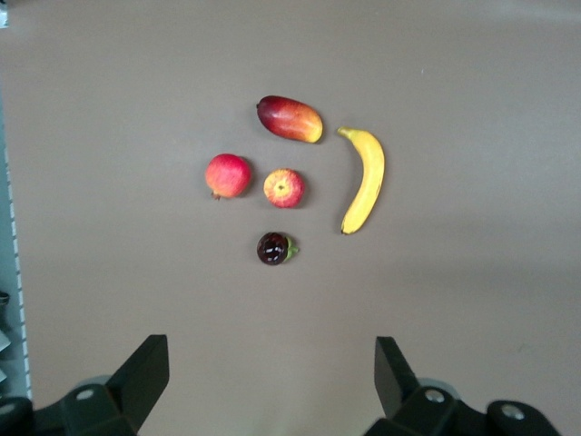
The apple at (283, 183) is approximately 71 millimeters in width.
